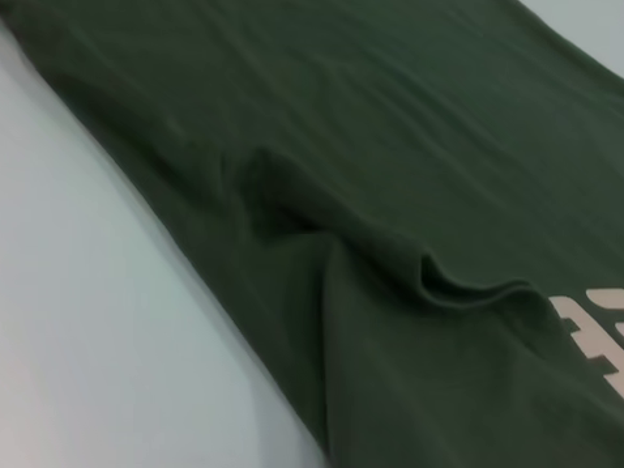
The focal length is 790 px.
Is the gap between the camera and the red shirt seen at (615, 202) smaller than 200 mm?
red shirt not visible
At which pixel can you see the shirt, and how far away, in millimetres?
(380, 139), 400 mm
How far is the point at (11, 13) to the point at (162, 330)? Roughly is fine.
183 mm
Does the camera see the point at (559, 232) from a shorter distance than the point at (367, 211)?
no
